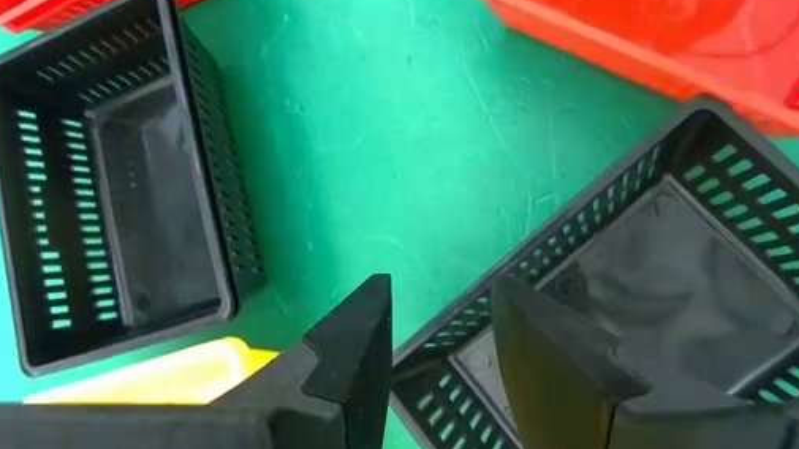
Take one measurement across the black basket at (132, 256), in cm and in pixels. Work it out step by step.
True size ≈ 15.0 cm
Edges: (76, 21), (148, 343)
Apparent size = √((148 − 76)² + (343 − 21)²) = 330 px
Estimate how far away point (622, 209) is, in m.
0.215
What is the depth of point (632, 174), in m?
0.184
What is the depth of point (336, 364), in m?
0.068
